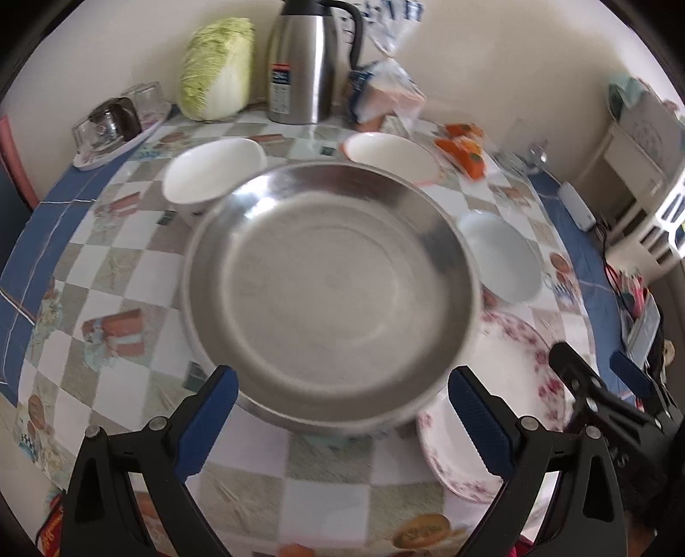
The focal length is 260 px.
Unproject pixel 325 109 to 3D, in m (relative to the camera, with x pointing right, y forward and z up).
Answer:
(-0.029, 0.395, 0.338)

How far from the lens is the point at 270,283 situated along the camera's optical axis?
0.686 feet

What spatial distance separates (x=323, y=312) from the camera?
0.205 metres

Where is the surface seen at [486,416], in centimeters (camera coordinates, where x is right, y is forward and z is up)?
(4.9, 7.1, -4.1)

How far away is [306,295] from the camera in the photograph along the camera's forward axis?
8.22 inches

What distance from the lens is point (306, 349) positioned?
19.0cm

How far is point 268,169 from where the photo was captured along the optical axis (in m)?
0.219

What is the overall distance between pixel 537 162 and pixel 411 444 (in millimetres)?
543

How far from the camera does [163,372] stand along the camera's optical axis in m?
0.183

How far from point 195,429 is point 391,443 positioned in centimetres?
16.6

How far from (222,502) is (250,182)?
10.75 inches

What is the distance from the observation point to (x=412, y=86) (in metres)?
0.325

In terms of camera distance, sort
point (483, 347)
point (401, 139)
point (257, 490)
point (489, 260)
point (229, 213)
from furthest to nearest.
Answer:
point (401, 139), point (489, 260), point (483, 347), point (229, 213), point (257, 490)

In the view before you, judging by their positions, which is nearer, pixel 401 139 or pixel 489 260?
pixel 489 260

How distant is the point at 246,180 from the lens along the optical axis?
0.211 meters

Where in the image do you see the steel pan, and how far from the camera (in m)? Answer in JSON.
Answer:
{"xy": [330, 296], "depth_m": 0.212}

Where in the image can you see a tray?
(130,145)

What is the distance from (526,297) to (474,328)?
0.098 m
